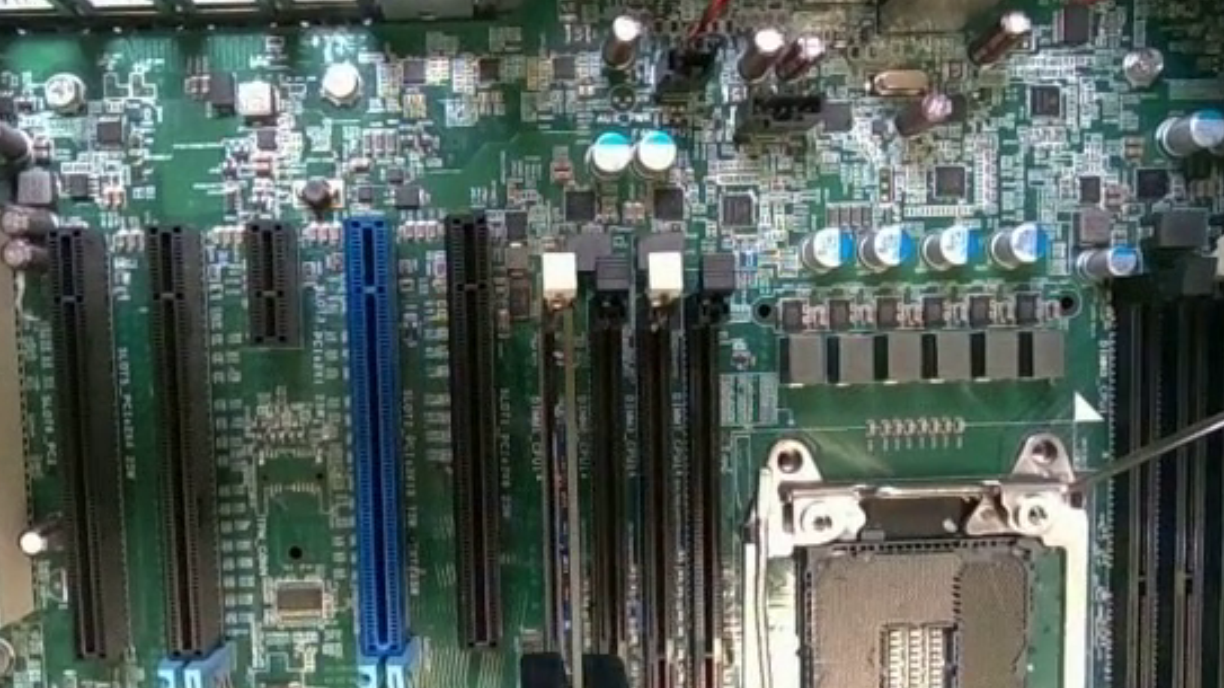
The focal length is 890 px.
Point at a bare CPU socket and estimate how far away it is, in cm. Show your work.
Location: (923, 657)
Edges: (748, 620), (1088, 629)
Size in the image = sqrt((1088 - 748)**2 + (629 - 620)**2) = 340 px
Actual size ~ 7.7 cm
Depth = focal length * actual size / size in the image = 890 * 7.7 / 340 = 20.2 cm
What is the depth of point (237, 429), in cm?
19.1
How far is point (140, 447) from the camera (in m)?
0.19
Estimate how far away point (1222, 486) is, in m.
0.19
